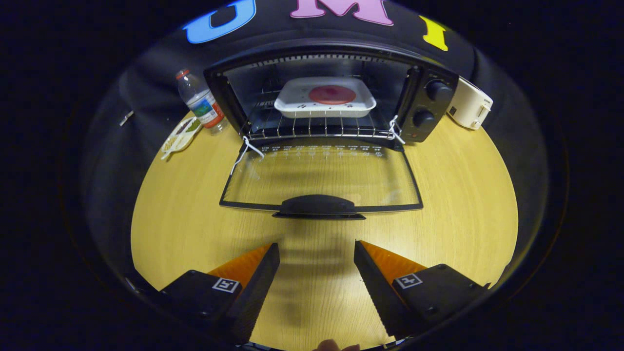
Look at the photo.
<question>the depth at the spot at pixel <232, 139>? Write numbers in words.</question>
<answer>Twelve inches.</answer>
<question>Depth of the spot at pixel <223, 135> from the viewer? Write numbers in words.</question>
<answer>Thirteen inches.</answer>
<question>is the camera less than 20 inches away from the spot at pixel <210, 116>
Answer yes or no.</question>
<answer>Yes.</answer>
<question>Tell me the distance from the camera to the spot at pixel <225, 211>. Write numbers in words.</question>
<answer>Nine inches.</answer>
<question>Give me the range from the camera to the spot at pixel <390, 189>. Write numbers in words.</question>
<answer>Eight inches.</answer>
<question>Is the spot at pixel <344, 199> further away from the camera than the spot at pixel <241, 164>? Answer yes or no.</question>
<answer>No.</answer>
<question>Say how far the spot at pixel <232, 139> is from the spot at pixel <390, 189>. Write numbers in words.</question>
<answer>Thirteen inches.</answer>
